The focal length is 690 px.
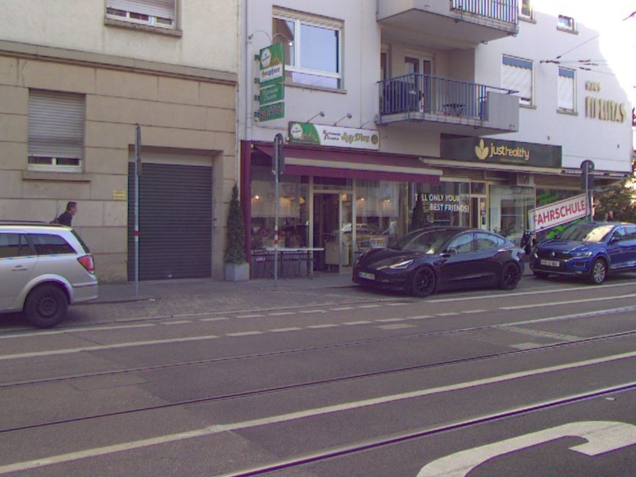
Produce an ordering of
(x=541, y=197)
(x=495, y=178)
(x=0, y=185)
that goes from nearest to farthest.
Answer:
(x=0, y=185) < (x=495, y=178) < (x=541, y=197)

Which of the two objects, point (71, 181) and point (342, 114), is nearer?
point (71, 181)

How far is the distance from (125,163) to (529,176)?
14.9 meters

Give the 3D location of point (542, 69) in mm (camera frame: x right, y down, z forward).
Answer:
(7579, -5537, 23848)

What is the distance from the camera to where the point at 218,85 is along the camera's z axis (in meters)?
16.1

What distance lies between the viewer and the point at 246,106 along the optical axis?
16511 millimetres

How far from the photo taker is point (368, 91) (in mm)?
19021

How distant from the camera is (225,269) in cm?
1621

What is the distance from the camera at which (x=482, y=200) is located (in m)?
23.8

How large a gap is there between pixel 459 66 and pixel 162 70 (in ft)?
34.6

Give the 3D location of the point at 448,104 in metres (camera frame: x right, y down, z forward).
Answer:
(4.16, -4.15, 22.37)

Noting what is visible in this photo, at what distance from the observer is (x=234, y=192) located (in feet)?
54.1

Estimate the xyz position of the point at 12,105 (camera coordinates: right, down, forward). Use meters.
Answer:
(-6.08, -2.54, 13.23)

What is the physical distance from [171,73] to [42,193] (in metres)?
3.94

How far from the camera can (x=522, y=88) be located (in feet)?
76.7

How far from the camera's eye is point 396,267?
1491 centimetres

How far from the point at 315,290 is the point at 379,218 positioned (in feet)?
24.2

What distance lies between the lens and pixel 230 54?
16.3 metres

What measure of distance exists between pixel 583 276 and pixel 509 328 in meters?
10.4

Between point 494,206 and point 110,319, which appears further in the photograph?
point 494,206

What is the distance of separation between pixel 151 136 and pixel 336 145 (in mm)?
5414

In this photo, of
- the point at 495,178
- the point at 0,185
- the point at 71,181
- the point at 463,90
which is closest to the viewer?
the point at 0,185

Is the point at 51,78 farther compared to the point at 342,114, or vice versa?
the point at 342,114
